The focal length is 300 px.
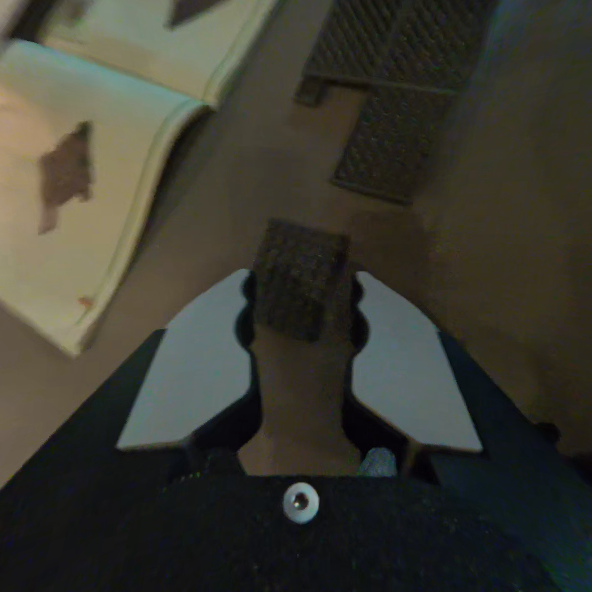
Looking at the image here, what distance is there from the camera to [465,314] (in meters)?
0.15

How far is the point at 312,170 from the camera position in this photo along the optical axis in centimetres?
18.8

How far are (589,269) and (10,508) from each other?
35.7 cm

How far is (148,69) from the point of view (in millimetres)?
226

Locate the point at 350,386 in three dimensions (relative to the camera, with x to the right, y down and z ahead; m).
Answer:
(0.014, 0.022, 0.074)

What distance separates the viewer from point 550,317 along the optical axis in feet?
0.48

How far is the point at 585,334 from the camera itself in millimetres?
141

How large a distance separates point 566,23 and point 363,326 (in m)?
0.22

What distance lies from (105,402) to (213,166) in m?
0.17

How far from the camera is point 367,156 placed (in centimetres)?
17.0

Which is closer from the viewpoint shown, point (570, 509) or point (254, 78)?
point (570, 509)

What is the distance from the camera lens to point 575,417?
0.14 m

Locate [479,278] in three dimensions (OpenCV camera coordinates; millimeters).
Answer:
(97, -9, 156)

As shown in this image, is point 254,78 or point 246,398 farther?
point 254,78

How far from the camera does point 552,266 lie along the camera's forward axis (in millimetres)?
149

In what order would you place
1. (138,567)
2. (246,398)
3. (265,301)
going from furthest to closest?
(265,301) > (246,398) > (138,567)

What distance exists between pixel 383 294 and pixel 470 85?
0.15 meters

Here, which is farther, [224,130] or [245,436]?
[224,130]

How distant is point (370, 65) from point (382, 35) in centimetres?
1.9

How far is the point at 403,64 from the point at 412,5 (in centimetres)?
4.0

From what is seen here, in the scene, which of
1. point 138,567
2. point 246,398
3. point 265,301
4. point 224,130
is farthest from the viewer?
point 224,130

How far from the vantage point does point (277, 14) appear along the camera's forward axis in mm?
211

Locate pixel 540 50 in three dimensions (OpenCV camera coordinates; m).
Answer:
(0.139, -0.139, 0.165)
